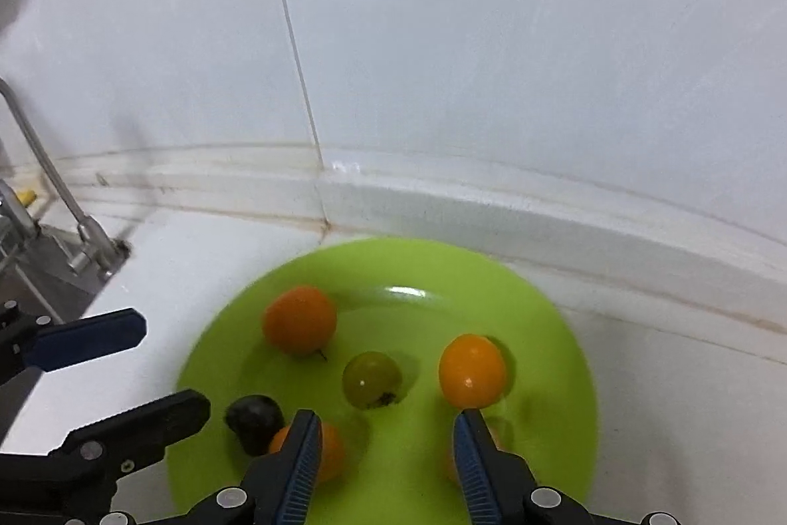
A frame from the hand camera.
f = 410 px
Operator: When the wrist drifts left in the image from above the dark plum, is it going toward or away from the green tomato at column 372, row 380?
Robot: Away from.
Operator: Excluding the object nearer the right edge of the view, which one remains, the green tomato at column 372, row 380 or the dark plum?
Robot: The dark plum.
